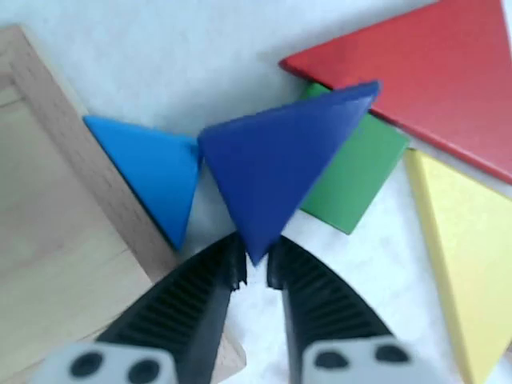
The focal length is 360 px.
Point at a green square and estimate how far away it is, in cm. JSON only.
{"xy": [356, 171], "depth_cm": 11.1}
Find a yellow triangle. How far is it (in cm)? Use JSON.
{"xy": [468, 241], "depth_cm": 12.2}
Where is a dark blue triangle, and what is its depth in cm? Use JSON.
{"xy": [276, 153], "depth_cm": 9.6}
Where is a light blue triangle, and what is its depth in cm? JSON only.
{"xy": [156, 168], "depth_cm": 10.8}
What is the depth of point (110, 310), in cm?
11.8
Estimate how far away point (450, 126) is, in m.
0.11
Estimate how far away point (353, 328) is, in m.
0.09
